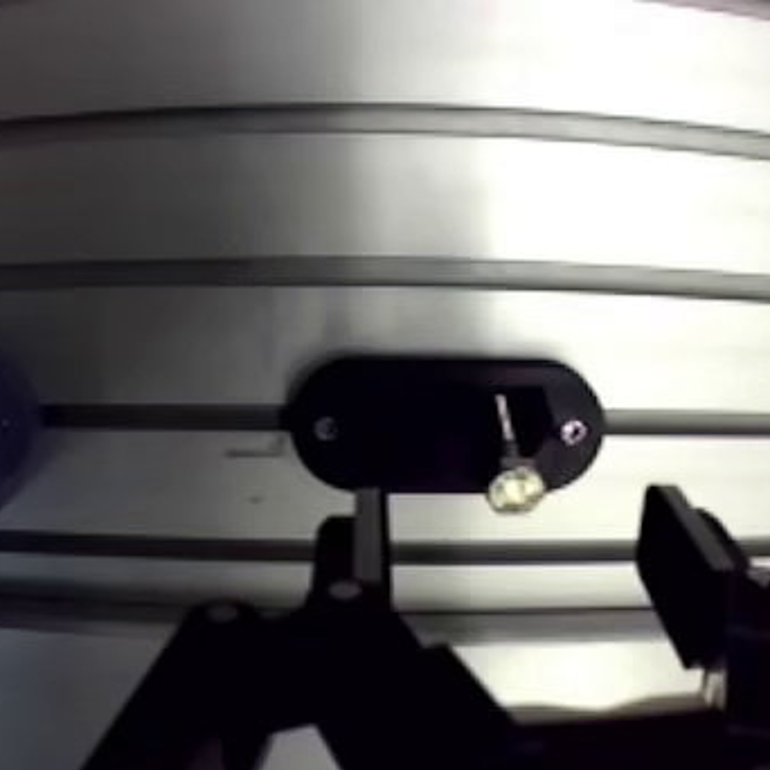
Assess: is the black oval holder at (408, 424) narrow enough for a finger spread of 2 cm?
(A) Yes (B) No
B

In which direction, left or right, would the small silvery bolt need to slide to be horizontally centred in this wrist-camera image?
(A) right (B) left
B

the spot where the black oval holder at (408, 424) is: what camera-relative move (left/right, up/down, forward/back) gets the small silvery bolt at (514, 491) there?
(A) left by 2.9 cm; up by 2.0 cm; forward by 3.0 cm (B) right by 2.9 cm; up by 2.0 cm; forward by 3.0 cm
A

